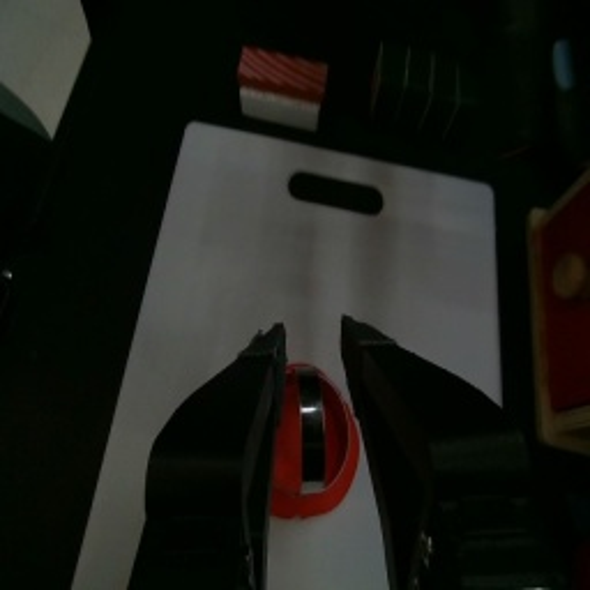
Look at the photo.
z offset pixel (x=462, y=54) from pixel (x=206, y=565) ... 325 millimeters
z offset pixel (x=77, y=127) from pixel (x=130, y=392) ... 74 millimeters
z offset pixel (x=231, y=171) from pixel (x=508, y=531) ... 264 millimeters
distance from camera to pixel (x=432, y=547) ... 73 millimeters
